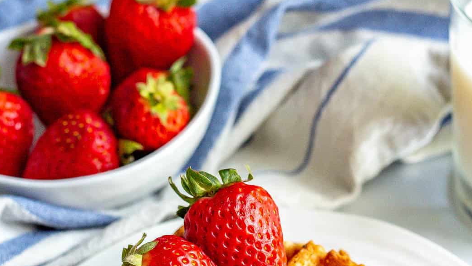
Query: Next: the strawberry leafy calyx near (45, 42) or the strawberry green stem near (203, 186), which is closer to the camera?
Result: strawberry green stem
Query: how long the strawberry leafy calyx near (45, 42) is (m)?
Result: 0.034
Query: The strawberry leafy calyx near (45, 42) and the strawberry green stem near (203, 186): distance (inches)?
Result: 5.1
